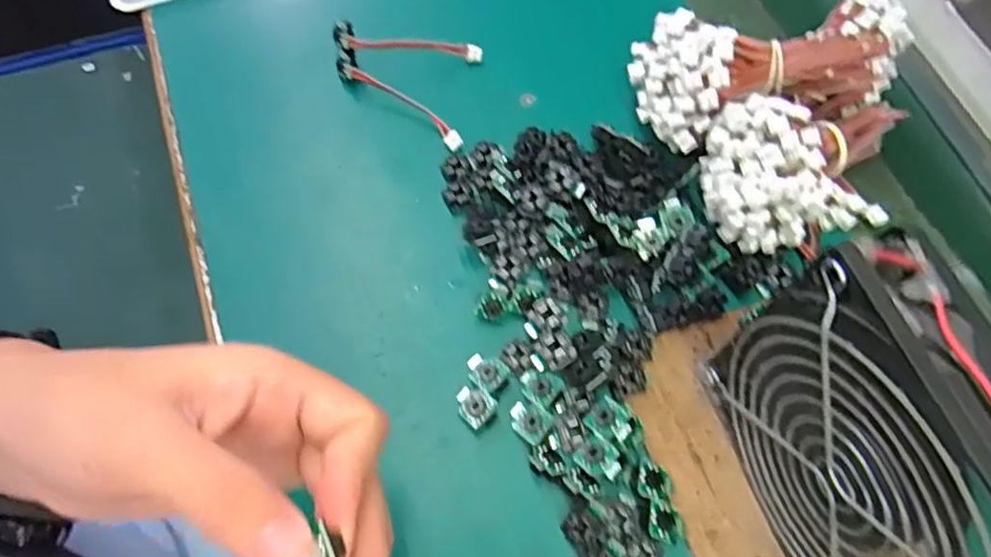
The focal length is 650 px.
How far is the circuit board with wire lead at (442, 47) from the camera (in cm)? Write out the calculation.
Opposite edges: (333, 35), (482, 61)
Actual size: about 8.4 cm
Apparent size = sqrt((482 - 333)^2 + (61 - 35)^2) = 151 px
Distance from the camera = focal length * actual size / apparent size = 650 * 8.4 / 151 = 36.2 cm
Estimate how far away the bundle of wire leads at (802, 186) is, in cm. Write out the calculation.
Opposite edges: (705, 213), (886, 213)
Actual size: about 8.2 cm
Apparent size = 886 - 705 = 181 px
Distance from the camera = focal length * actual size / apparent size = 650 * 8.2 / 181 = 29.4 cm
